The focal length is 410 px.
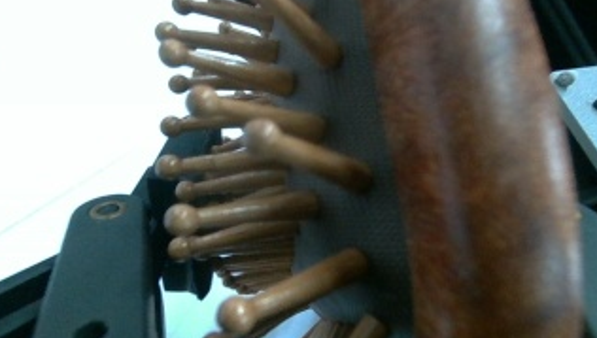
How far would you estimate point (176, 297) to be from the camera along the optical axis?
22.6 centimetres

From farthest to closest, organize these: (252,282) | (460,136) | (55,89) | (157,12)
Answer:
(157,12) > (55,89) > (252,282) > (460,136)

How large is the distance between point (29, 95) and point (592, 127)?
0.272m

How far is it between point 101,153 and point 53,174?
0.033 m

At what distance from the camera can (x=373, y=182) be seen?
0.217 ft

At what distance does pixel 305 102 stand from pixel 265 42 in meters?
0.018

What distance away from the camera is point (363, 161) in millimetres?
68

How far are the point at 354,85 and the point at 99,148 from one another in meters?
0.212

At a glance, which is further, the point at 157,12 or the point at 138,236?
the point at 157,12

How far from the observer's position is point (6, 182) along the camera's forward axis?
0.614 ft

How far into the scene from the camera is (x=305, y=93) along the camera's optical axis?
82mm

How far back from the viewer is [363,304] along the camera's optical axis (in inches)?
2.84

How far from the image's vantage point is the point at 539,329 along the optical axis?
0.150 feet

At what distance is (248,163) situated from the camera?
0.086 meters

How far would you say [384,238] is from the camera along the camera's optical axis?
65 millimetres

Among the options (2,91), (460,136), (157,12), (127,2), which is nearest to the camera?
(460,136)

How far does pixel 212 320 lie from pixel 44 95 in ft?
0.530

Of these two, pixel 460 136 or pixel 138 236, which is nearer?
pixel 460 136

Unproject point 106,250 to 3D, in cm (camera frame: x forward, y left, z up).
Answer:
(7.0, 3.4, -1.4)

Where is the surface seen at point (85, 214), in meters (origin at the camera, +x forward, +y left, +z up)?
(0.080, 0.042, -0.009)

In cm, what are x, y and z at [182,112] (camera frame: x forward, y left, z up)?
(31.4, 9.0, 4.4)

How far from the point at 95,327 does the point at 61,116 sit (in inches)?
8.29

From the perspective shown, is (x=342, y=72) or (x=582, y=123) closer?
(x=342, y=72)
